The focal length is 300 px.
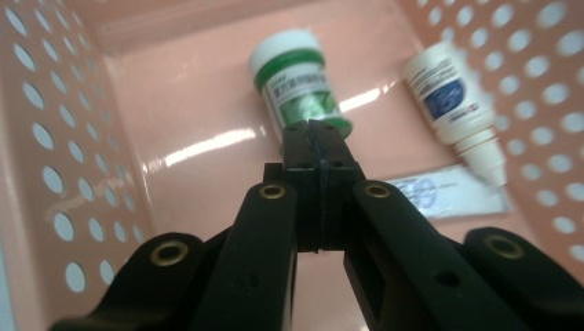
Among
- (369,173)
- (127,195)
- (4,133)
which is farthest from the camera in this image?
(369,173)

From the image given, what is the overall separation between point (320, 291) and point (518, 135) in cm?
13.3

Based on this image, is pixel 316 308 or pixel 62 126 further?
pixel 316 308

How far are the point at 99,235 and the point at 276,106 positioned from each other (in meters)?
0.09

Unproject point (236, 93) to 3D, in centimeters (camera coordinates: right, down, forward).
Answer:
(-3.4, -4.4, 17.9)

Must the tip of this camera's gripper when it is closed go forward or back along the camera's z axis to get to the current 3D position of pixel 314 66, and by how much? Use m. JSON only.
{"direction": "forward", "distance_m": 0.038}

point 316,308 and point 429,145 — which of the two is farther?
point 429,145

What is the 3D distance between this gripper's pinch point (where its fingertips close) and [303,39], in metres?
0.07

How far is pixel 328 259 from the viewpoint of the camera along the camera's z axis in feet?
0.52

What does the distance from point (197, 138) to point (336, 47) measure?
10.6cm

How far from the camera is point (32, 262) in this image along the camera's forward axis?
2.93 inches

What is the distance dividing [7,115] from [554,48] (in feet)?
0.67

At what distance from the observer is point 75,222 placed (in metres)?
0.10

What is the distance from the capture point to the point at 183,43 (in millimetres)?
185

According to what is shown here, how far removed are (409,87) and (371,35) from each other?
0.151ft

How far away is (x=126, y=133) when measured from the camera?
0.17 meters

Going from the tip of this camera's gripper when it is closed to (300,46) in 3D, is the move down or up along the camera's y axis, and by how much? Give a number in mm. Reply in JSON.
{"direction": "up", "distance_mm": 53}

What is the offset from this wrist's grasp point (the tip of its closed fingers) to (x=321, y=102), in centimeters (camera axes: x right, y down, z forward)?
(0.9, -2.5, 3.3)

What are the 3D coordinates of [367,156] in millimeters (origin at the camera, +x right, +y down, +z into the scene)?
(44, -6, 175)

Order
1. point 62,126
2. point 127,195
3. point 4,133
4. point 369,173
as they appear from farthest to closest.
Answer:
point 369,173
point 127,195
point 62,126
point 4,133

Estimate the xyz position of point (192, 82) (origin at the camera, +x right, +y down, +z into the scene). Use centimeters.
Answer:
(-6.0, -5.0, 17.8)

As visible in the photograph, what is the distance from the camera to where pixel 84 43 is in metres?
0.16

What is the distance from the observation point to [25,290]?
0.237 feet

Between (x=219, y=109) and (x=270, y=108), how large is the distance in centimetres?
4.1

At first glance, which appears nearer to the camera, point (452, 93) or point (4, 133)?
point (4, 133)

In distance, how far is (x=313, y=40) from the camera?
148mm

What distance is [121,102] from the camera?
0.558 ft
